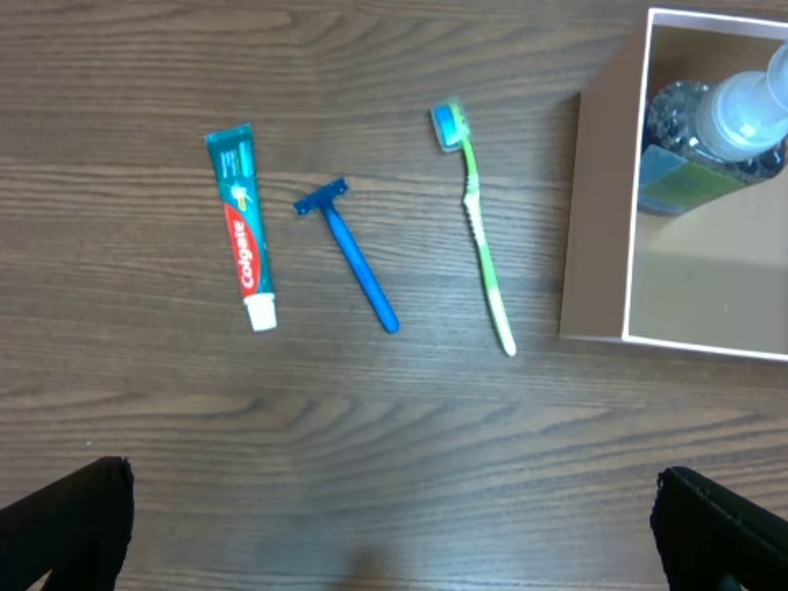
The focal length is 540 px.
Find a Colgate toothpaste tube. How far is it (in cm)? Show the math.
Position in the image: (229, 145)
Edges: (227, 129), (273, 328)
Apparent span = sqrt((273 - 227)^2 + (328 - 129)^2) = 204 px
Real span ≈ 14.7 cm
Distance = focal length * real span / apparent span = 540 * 14.7 / 204 = 38.9 cm
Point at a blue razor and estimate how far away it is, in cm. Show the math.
Position in the image: (320, 199)
Edges: (317, 190), (397, 330)
Apparent span = sqrt((397 - 317)^2 + (330 - 190)^2) = 161 px
Real span ≈ 11.2 cm
Distance = focal length * real span / apparent span = 540 * 11.2 / 161 = 37.6 cm
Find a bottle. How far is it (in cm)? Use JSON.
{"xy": [718, 142], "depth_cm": 27.1}
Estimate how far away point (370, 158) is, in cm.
38.8
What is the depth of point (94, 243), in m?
0.378
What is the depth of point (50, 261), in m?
0.376
